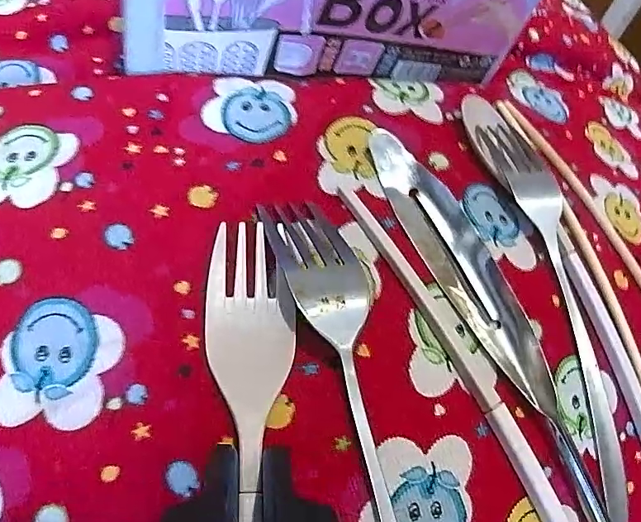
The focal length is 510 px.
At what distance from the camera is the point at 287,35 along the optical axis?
7.42 inches

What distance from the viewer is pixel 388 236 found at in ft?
0.565

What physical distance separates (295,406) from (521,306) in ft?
0.294

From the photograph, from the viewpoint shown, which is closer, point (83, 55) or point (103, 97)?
point (103, 97)

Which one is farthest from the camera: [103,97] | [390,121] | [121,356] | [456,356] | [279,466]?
[390,121]

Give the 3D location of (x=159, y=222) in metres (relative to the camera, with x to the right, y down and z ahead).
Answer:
(-0.049, -0.013, 0.152)

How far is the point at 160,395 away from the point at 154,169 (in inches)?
3.04

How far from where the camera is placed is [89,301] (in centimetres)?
13.3

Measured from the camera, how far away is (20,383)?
0.379ft

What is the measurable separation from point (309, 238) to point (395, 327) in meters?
0.038

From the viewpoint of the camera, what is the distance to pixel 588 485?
0.449ft

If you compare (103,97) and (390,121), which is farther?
(390,121)

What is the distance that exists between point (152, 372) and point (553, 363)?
0.132 m

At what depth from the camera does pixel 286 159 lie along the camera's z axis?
0.178m

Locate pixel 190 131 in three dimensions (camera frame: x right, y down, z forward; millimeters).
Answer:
(-45, -47, 175)

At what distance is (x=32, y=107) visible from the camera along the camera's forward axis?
6.50 inches

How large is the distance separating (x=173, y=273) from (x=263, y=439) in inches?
2.15

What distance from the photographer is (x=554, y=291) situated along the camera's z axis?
0.586ft

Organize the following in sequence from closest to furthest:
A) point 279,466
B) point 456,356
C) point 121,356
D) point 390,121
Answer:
point 279,466 < point 121,356 < point 456,356 < point 390,121

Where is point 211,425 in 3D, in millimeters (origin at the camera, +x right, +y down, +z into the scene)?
(-28, 42, 125)

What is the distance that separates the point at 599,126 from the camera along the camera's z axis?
0.257 meters

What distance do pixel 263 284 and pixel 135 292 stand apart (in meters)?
0.037
